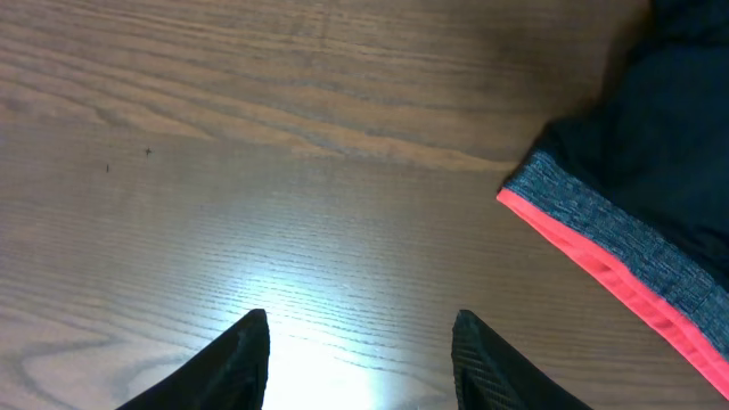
measured depth of the spot at pixel (362, 179) - 29 cm
measured depth of the spot at pixel (95, 63) - 30 cm
measured depth of the spot at pixel (26, 158) - 31 cm
